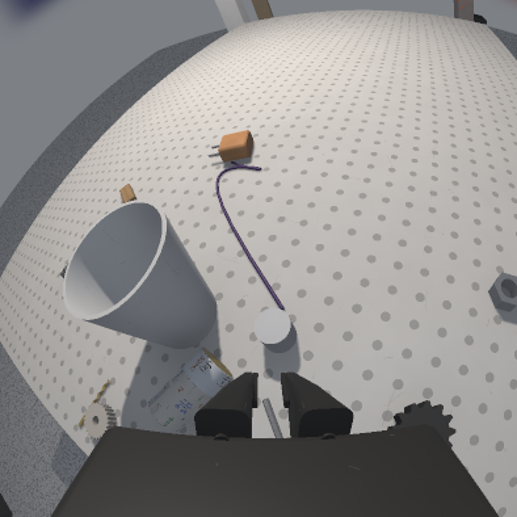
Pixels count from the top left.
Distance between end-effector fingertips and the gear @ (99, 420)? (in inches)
7.3
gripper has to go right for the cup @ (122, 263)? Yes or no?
No
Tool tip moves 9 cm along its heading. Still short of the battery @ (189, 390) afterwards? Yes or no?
No
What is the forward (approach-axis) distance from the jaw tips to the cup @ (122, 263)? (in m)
0.093
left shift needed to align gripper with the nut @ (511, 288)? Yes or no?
No
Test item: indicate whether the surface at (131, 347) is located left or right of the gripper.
left
